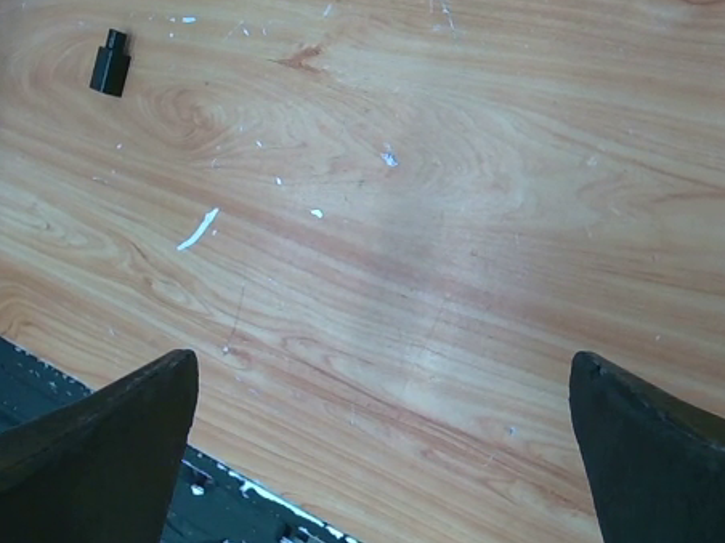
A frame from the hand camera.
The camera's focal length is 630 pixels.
what is distance of the black cap at [111, 63] to the camera
Answer in centimetres. Use a full sentence.

The estimated depth of the black cap at [111, 63] from the camera is 33cm.

In this picture, how far from the camera is point [92, 189] in centimetres? Use a full sentence.

Point [92, 189] appears at a camera distance of 36cm.

Tell me which of point [477, 52] and point [294, 229] is more distant from the lens. Use a full sentence.

Depth comparison of point [477, 52] and point [294, 229]: the farther is point [294, 229].

Tell me the distance between the camera and point [239, 69]. Answer in centimetres. Use a full sentence.

In camera coordinates, point [239, 69] has a depth of 30cm.

Do you think point [93, 300] or point [533, 21] is closer to the camera? Use a full sentence.

In this photo, of point [93, 300] and point [533, 21], the one closer to the camera is point [533, 21].

How distant is point [93, 300] from the black cap at [111, 63] in centimetres? Use a full sentence.

The black cap at [111, 63] and point [93, 300] sit about 13cm from each other.

Camera-to-point [507, 313] range in centimetres? Use a full sentence.

Along the camera's viewing axis, point [507, 313] is 25cm out.

